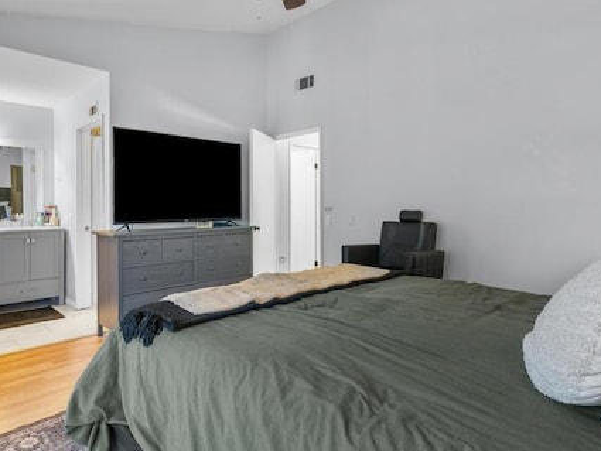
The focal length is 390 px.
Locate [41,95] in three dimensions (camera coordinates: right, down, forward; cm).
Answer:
(-288, -145, 401)

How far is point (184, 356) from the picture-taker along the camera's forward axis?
3.67 ft

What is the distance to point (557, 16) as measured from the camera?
2.83 metres

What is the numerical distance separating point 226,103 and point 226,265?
187 centimetres

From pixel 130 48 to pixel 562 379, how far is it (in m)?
4.06

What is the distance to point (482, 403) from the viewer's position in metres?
0.87

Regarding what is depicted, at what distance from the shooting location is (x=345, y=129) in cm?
407

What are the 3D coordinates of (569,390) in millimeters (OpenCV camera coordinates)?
(503, 312, 820)

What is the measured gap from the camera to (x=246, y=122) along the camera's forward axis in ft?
15.3

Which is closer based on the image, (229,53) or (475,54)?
(475,54)

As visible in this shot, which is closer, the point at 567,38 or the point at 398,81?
the point at 567,38

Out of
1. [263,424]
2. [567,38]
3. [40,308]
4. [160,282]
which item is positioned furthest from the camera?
[40,308]

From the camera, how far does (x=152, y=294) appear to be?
11.2 ft

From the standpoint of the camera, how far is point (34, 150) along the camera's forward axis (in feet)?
14.3

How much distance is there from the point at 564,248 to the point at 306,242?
3273 millimetres

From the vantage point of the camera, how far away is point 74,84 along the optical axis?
12.2 feet

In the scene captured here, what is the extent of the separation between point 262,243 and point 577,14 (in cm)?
328

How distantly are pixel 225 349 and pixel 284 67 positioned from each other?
4195 mm

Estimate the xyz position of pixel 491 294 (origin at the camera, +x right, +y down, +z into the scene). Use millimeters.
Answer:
(854, 310, 1910)

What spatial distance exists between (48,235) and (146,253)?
1.64 meters

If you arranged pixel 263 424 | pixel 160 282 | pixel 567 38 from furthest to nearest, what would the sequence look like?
pixel 160 282 → pixel 567 38 → pixel 263 424

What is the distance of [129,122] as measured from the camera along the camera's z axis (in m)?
3.60
